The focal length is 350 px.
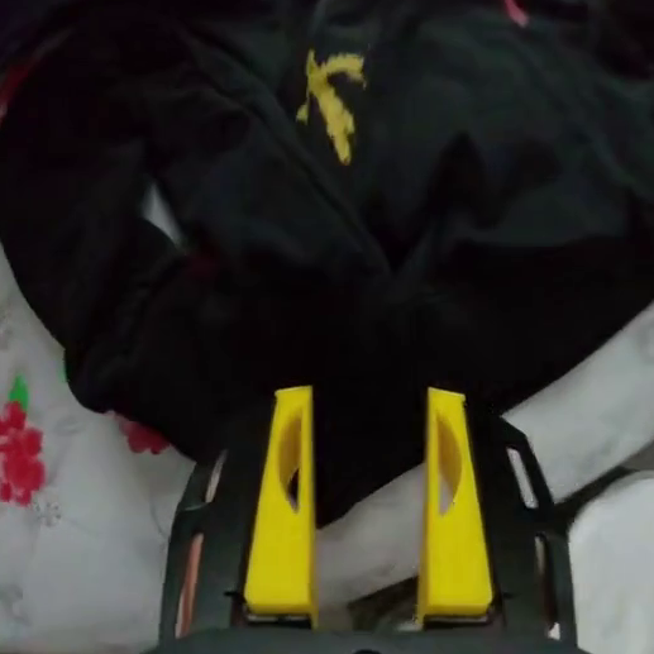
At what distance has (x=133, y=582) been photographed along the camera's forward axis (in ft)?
0.655

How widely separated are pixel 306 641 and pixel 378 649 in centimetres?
1.2

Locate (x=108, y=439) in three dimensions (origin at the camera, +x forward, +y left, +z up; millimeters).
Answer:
(228, 164, -75)

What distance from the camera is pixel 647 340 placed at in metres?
0.232

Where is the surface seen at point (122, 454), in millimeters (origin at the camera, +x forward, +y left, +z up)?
(225, 152, -85)

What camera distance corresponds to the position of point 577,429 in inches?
8.65

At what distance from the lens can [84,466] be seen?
0.223 meters

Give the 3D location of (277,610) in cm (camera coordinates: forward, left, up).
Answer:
(5.4, 1.2, -5.4)

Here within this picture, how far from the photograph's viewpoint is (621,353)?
0.229 metres

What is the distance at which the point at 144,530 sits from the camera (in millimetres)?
210

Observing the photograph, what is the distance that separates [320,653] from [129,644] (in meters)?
0.304

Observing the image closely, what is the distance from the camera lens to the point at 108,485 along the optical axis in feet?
0.719

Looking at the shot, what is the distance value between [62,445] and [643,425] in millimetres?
490

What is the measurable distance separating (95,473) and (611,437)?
0.413 metres

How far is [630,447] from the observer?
22.3 centimetres

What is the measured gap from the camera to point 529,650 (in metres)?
0.034
